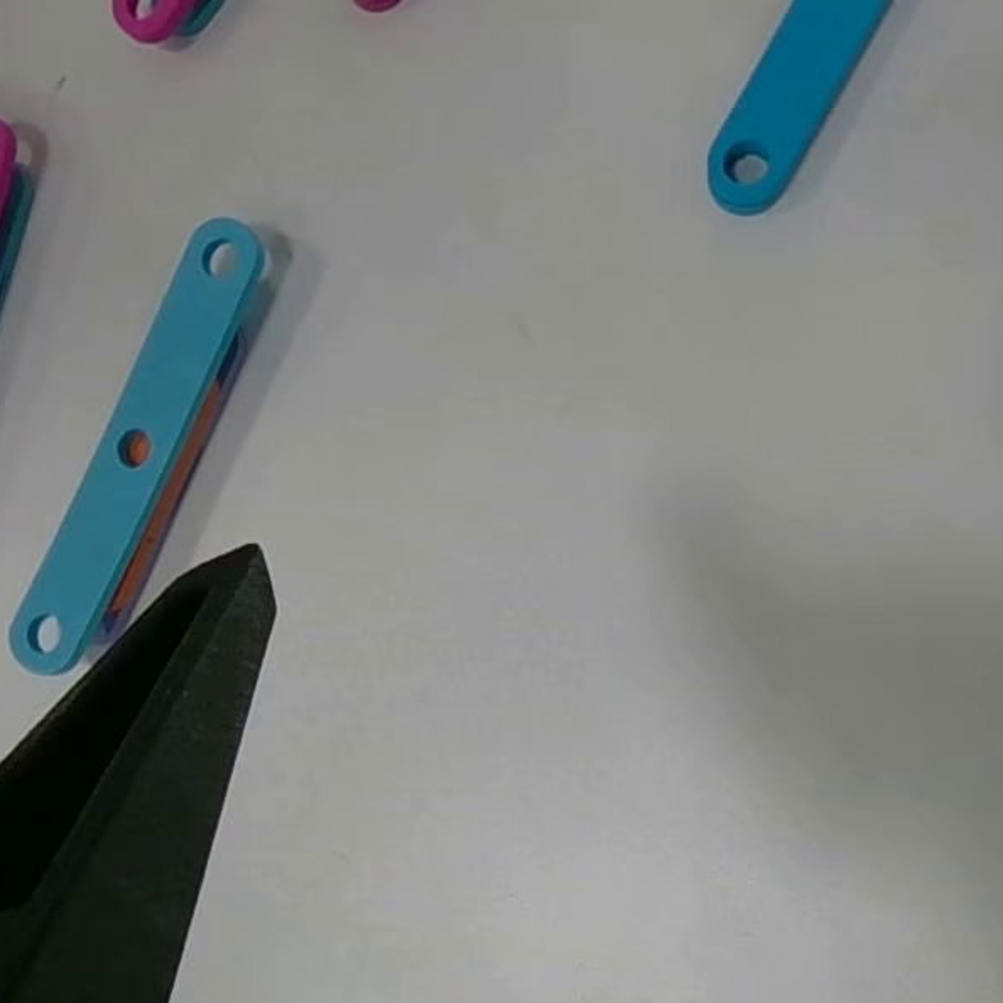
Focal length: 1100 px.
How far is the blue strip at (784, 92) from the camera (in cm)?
23.3
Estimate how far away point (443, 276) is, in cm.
26.0
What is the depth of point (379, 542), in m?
0.259
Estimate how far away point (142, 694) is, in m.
0.096
